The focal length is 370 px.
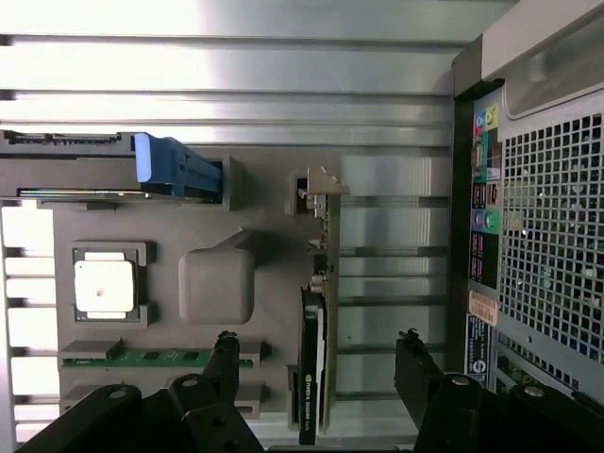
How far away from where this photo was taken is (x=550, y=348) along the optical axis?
0.193 meters

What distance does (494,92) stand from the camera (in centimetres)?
24.5

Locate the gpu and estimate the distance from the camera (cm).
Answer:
(310, 377), 21.7 cm

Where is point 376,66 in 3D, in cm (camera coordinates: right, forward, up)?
(5.7, 28.3, 12.6)

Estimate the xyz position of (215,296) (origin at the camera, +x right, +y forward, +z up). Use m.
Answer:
(-0.034, 0.147, -0.026)

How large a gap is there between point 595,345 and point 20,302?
37.7cm

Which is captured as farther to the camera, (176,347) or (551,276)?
(176,347)

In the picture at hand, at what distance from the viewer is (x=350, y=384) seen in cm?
30.3

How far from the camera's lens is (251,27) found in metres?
0.279

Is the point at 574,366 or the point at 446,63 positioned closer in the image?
the point at 574,366

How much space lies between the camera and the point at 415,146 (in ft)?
0.951

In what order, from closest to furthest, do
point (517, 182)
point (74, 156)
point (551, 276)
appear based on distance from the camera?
1. point (74, 156)
2. point (551, 276)
3. point (517, 182)

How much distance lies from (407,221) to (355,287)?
6.7 centimetres

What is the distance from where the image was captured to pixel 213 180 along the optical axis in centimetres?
22.9

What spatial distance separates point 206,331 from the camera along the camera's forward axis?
0.951 feet

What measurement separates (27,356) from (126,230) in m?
0.133

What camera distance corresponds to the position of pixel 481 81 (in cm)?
23.6

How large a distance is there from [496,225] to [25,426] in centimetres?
39.3
